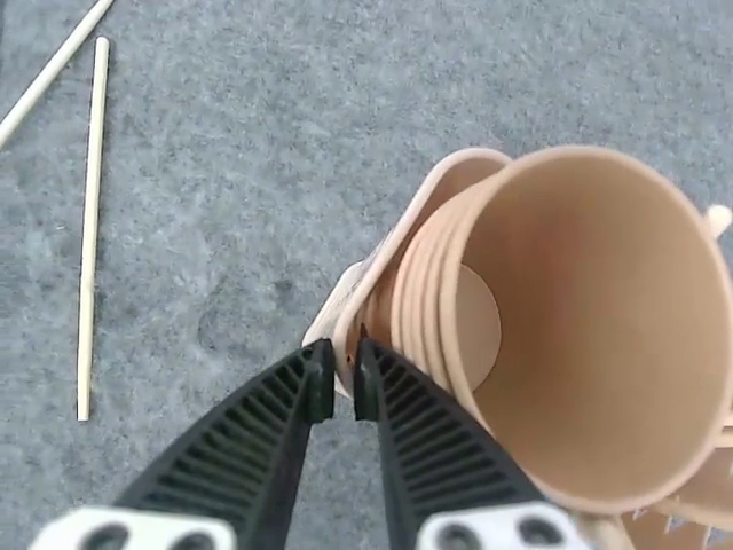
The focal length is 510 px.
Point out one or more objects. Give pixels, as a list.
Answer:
- nested paper cups (573, 332)

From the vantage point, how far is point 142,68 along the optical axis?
0.27 meters

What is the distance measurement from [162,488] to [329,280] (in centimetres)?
19.8

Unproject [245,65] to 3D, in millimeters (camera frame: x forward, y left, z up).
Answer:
(285, 73, 115)

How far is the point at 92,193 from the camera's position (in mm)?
256

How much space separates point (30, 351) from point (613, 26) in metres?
0.39

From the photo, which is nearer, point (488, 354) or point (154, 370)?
point (488, 354)

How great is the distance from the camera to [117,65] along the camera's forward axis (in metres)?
0.27

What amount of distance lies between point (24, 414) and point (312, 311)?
14.0 cm

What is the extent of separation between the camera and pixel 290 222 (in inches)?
10.93

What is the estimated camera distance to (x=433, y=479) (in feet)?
0.29

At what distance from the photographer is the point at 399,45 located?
30.8 cm

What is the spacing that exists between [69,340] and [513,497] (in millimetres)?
234

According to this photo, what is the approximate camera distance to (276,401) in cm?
10.9

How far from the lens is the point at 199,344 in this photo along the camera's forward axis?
10.18 inches

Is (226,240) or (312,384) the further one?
(226,240)

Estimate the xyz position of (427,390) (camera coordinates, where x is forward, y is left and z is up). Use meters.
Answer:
(0.112, -0.011, -0.025)

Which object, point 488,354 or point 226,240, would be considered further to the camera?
point 226,240
